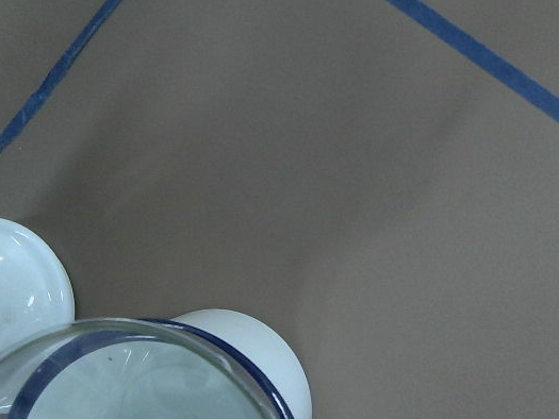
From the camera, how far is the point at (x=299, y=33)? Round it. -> 0.27 m.
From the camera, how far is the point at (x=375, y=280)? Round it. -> 0.25 m.
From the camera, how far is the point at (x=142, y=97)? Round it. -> 0.28 m.
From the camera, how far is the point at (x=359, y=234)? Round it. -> 0.26 m.
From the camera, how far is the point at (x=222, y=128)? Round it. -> 0.27 m.
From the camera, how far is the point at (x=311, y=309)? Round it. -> 0.26 m.
